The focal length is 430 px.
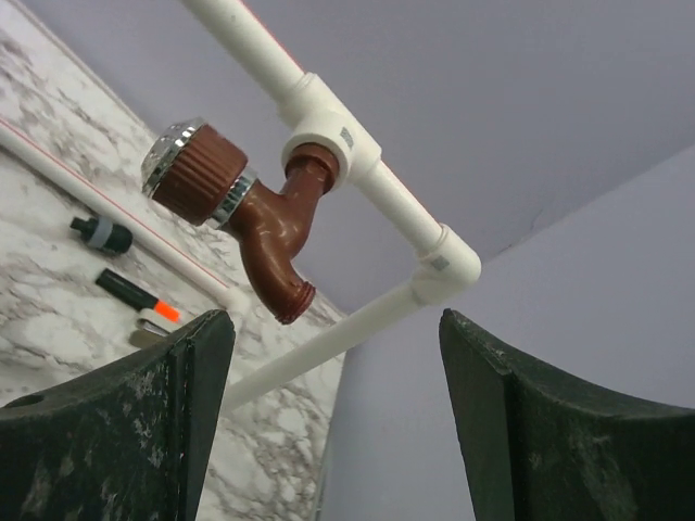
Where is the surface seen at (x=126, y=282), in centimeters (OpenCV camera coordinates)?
(-27.3, 2.3, 51.5)

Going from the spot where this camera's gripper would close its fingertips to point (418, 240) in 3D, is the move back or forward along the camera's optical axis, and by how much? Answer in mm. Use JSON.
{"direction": "forward", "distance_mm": 136}

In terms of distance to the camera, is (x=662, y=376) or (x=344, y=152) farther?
(x=662, y=376)

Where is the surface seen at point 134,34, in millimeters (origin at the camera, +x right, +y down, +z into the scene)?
(-327, -347, 635)

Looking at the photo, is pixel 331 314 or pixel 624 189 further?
pixel 331 314

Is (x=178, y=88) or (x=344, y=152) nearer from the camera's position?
(x=344, y=152)

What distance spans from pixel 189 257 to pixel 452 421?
0.44 metres

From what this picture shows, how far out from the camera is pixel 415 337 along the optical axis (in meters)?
0.76

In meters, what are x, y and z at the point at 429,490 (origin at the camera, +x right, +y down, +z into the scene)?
(0.098, 0.281, 0.525)

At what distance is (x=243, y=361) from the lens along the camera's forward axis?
0.61m

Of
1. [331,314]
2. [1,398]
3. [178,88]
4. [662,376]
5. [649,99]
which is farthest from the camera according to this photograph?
[331,314]

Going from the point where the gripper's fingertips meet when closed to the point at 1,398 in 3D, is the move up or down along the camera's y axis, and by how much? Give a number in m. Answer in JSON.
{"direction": "down", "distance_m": 0.103}

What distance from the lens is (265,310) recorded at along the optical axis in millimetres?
699

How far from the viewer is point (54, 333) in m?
0.44

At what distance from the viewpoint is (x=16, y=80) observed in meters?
0.56

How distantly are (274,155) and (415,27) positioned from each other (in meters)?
0.29

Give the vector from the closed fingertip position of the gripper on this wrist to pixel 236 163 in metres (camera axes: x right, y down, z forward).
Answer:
(-0.038, -0.058, 0.015)

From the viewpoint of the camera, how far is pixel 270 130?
688mm

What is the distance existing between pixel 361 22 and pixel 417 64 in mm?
96

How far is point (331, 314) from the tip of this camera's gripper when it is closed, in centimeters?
69.5

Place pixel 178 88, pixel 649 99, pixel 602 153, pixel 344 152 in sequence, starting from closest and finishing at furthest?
pixel 344 152
pixel 649 99
pixel 602 153
pixel 178 88

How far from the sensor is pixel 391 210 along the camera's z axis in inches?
10.67

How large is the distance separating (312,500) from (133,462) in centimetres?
57.8

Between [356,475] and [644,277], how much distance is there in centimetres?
47.5

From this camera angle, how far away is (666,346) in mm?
442

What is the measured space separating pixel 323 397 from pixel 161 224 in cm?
37.3

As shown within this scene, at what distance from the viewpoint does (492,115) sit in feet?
2.03
